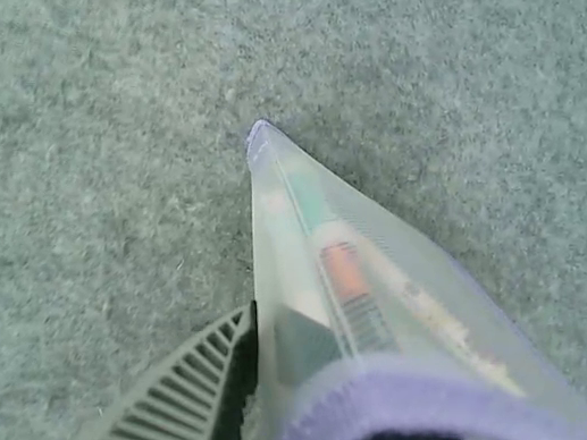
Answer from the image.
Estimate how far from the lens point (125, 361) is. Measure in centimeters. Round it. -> About 25 cm.
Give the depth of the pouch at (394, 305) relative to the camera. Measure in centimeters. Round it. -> Its depth is about 12 cm.
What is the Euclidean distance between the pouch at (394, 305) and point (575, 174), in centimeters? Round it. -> Best guess: 28 cm.
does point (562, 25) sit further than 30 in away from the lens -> no
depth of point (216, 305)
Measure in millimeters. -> Roughly 261 mm.
